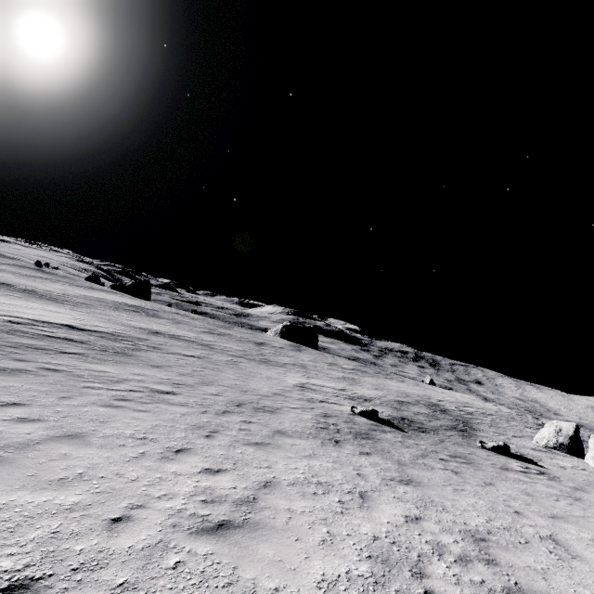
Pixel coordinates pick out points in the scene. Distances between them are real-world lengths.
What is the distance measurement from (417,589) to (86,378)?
11181 millimetres

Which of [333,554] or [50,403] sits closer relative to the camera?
[333,554]

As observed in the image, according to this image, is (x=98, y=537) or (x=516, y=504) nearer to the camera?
(x=98, y=537)

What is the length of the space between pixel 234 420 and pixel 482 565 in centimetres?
724

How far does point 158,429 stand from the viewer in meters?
7.59

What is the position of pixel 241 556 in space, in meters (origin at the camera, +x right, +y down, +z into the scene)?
(-0.70, 3.27, 3.74)

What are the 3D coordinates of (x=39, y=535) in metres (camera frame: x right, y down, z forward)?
(-2.93, 2.72, 3.38)

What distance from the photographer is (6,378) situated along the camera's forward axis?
8.51m

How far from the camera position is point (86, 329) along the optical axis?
66.5 ft

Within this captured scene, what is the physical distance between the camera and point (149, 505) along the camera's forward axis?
4.43 m

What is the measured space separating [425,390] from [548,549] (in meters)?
36.5

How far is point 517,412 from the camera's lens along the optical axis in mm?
37844

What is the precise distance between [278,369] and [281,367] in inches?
87.6

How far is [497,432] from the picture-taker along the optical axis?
2234 centimetres

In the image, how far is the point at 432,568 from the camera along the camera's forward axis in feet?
14.4

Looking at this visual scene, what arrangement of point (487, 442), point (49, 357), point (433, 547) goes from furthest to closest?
point (487, 442) → point (49, 357) → point (433, 547)

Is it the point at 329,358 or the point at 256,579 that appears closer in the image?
the point at 256,579

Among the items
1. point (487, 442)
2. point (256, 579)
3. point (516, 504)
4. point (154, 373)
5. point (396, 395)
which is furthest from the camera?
point (396, 395)

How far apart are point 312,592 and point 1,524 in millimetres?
3662

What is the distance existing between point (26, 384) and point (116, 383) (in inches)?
105

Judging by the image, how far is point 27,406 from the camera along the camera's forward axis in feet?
22.9

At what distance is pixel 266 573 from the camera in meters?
3.54

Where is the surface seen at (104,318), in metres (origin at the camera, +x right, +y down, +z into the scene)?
(-18.52, 2.10, 28.56)
